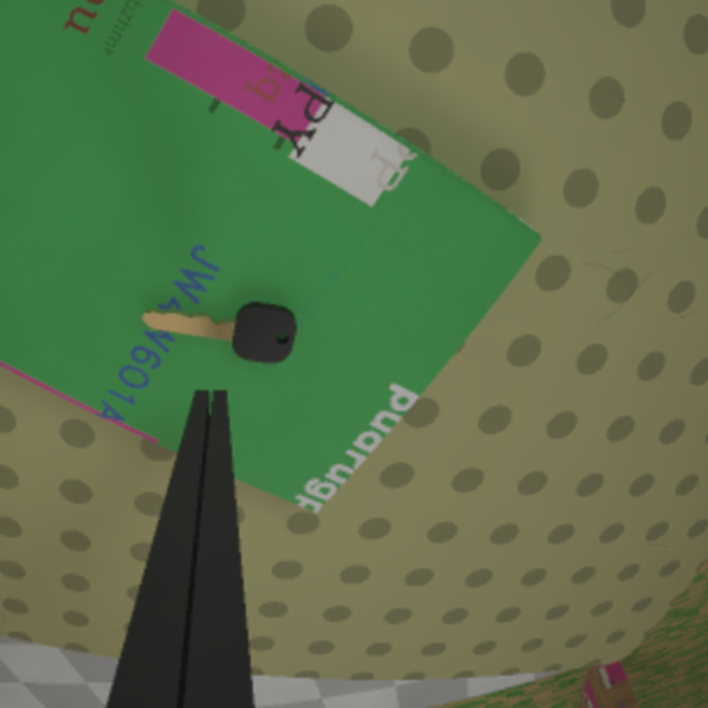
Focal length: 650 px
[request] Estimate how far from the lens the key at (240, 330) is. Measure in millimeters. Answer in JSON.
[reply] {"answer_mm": 192}
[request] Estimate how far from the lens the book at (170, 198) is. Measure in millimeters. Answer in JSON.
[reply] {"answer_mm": 171}
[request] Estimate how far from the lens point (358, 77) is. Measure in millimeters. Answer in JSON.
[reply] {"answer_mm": 173}
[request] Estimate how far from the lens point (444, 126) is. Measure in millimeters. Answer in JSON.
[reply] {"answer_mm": 185}
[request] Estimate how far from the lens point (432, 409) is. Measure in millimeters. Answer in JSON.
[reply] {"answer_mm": 239}
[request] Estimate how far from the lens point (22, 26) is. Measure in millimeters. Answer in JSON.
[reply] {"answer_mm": 139}
